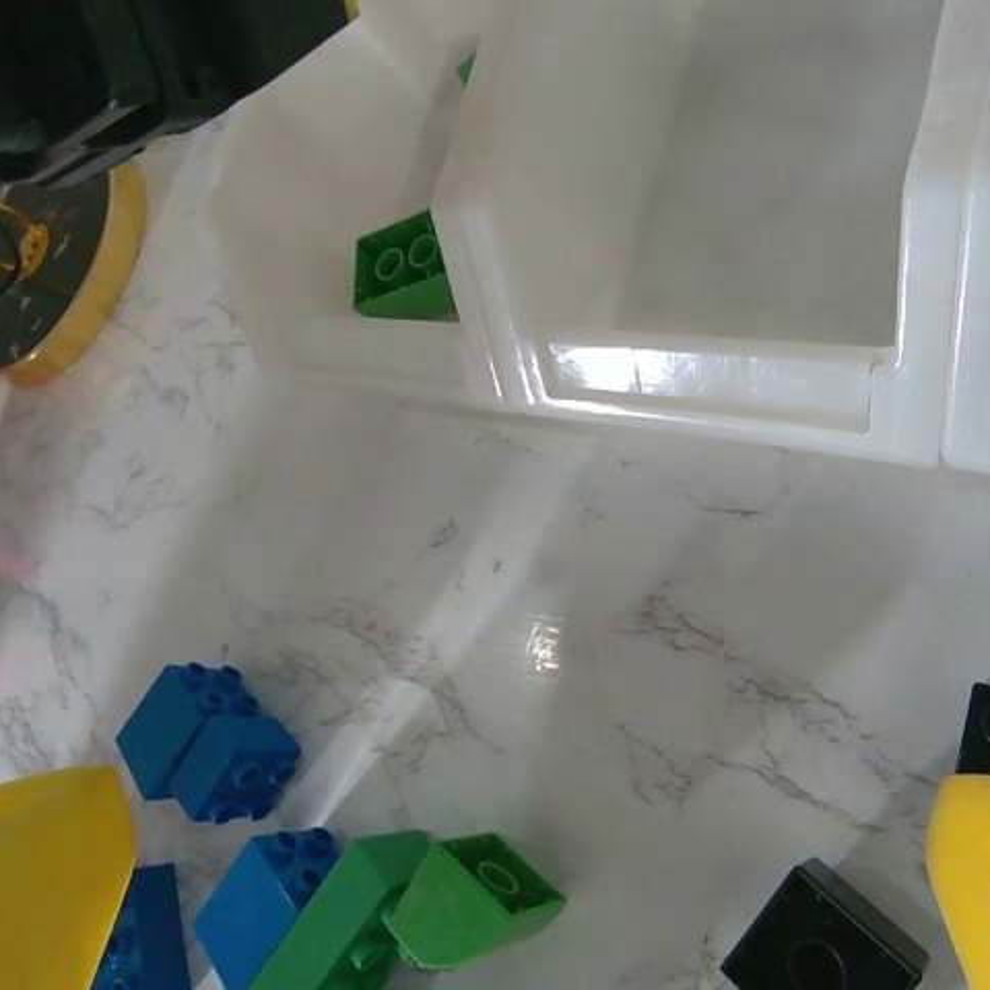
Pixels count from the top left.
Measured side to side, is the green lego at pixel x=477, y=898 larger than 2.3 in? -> Nope.
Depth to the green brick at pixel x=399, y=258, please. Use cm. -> About 31.1 cm from the camera.
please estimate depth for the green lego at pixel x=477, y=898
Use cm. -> I'd say 21.6 cm.
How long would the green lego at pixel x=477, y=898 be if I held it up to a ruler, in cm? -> Around 4.4 cm, longest side.
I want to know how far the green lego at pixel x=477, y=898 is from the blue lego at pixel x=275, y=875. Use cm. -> Roughly 7.6 cm in a straight line.
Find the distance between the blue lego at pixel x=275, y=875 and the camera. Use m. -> 0.253 m or so.
